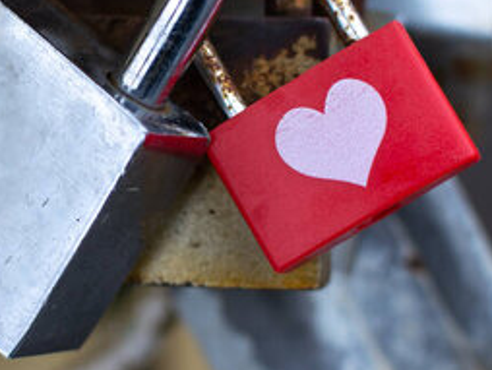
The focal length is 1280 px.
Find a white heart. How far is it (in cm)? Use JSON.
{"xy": [336, 134], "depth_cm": 22.6}
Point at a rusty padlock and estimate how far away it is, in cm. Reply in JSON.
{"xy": [239, 41], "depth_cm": 25.0}
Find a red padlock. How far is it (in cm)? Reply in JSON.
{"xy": [338, 130], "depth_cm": 22.6}
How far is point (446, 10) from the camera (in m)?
0.317
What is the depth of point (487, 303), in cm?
32.4
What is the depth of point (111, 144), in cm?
21.5
